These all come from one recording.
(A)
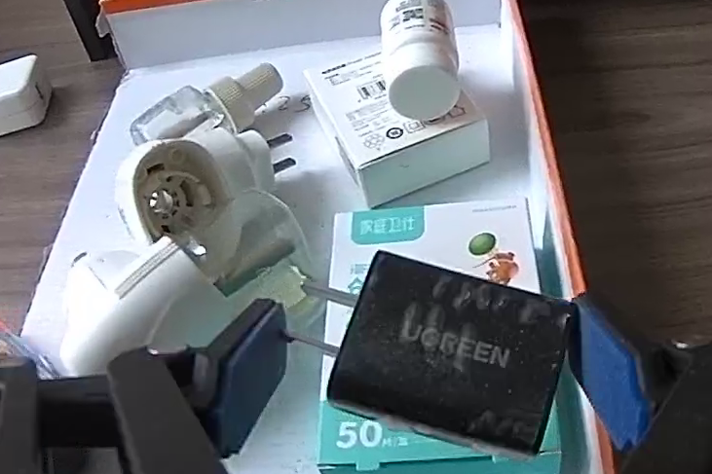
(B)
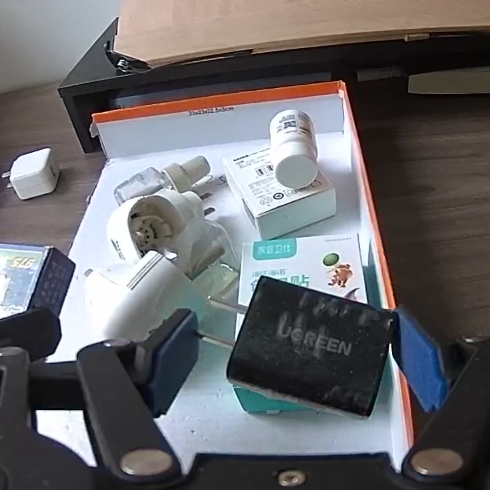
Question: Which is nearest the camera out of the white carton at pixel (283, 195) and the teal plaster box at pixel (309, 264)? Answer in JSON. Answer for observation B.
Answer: {"result": "teal plaster box"}

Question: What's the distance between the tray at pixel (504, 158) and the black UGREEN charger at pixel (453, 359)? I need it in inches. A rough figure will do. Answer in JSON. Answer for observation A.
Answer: {"result_in": 7}

